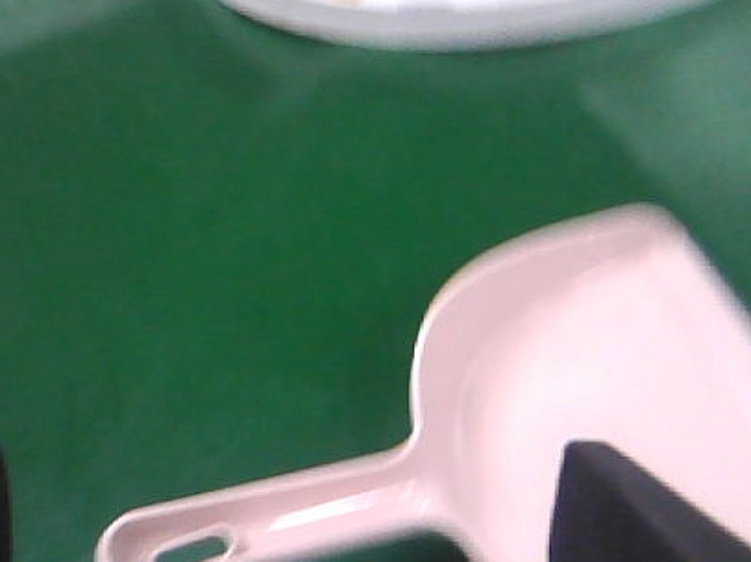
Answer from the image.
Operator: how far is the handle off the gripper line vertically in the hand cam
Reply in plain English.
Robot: Go 0.135 m down.
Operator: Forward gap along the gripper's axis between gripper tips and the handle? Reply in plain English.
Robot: Looks like 0.171 m.
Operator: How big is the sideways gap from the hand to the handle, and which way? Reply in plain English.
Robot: About 0.015 m to the left.
